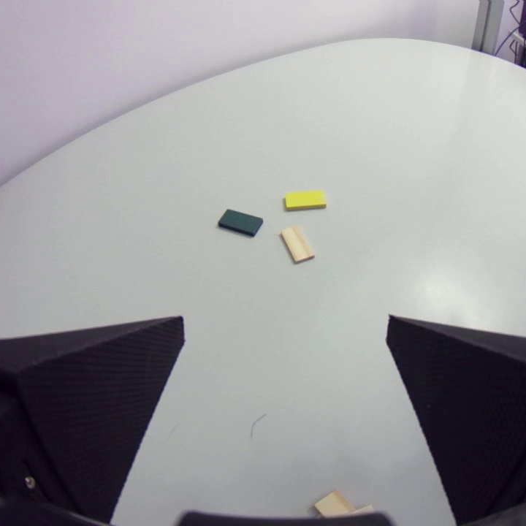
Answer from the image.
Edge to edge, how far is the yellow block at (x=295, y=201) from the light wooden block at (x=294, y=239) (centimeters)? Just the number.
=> 3
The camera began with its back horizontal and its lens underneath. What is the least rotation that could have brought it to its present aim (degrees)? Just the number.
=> 36
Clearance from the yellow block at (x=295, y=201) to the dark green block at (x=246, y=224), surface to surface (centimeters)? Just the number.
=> 3
